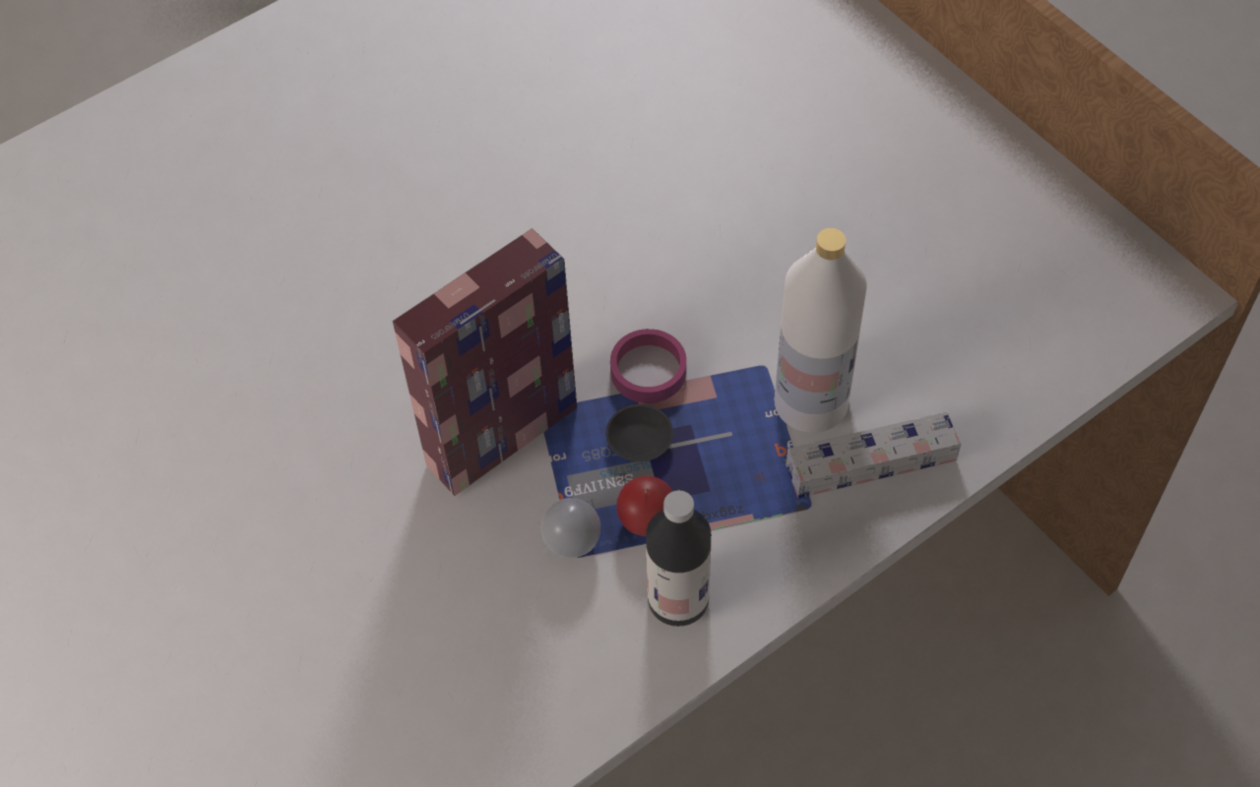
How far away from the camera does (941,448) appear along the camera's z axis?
77.91 inches

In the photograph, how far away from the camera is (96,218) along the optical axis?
223.8 cm

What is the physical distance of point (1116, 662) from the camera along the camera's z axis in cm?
272.7

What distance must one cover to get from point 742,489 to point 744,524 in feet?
0.150

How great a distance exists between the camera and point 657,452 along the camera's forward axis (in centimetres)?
201.9

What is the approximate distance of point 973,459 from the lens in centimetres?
201.5

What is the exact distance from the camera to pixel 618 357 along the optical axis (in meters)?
2.088

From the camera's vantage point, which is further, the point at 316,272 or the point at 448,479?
the point at 316,272

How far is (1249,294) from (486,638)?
3.308 feet

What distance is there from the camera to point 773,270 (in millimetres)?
2170

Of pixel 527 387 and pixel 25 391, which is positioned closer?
pixel 527 387

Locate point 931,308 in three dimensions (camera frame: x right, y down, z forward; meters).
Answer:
(0.371, -0.105, 2.133)

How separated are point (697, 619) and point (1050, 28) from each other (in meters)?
0.863

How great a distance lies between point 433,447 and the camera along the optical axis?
1.946 metres

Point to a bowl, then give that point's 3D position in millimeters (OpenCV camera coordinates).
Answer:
[639,433], at (11, 47, 2038)

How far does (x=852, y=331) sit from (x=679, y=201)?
43.0 cm

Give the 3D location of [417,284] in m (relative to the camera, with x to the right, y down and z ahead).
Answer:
(-0.265, -0.136, 2.170)

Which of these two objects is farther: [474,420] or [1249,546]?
[1249,546]
